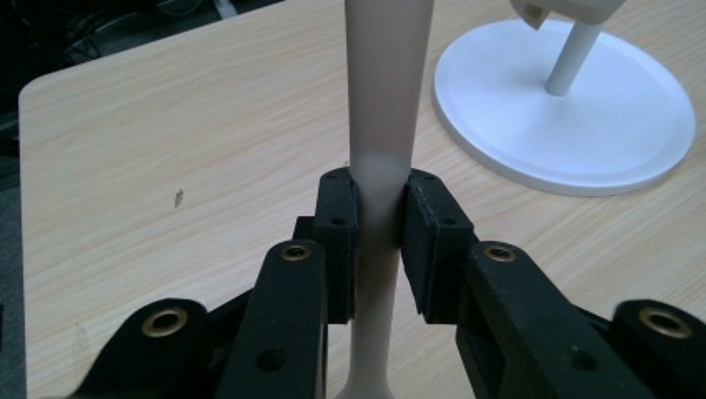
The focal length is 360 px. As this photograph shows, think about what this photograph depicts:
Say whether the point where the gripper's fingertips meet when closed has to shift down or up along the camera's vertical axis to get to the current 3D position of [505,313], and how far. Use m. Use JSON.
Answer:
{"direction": "down", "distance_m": 0.017}

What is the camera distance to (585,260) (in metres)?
0.237

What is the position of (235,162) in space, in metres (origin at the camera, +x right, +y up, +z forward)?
(-0.094, 0.031, 0.291)

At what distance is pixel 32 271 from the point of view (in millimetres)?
245

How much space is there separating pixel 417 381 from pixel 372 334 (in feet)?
0.288

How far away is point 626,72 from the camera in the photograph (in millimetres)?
320

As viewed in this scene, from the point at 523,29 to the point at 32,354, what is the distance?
1.549ft

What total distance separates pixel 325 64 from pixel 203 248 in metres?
0.212

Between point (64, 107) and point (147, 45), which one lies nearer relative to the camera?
point (64, 107)

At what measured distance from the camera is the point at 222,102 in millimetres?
330

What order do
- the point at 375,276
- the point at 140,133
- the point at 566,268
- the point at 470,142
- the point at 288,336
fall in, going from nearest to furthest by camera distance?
the point at 288,336, the point at 375,276, the point at 566,268, the point at 470,142, the point at 140,133

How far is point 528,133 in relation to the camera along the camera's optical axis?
0.286 meters

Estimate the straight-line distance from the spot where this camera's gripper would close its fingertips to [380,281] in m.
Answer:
0.025

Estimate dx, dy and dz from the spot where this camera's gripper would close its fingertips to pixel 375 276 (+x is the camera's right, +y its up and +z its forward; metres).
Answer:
(-0.003, -0.022, 0.003)

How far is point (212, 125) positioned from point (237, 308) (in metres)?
0.277

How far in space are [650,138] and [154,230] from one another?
382 millimetres

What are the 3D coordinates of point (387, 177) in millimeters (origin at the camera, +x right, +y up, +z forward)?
(9, 6, 94)

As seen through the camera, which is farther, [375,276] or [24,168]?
[24,168]

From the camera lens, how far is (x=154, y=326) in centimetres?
6.0

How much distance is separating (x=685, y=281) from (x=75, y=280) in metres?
0.397

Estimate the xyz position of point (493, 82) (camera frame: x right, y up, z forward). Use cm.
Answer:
(12.5, 10.4, 31.8)

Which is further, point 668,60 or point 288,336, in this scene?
point 668,60

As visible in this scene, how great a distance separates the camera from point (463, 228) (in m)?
0.079

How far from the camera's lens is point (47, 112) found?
0.330 metres

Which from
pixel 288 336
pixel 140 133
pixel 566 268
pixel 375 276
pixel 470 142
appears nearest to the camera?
pixel 288 336

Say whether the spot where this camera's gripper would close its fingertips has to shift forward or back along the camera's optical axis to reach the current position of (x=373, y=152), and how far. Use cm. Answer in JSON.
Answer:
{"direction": "back", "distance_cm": 2.2}

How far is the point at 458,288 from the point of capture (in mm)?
84
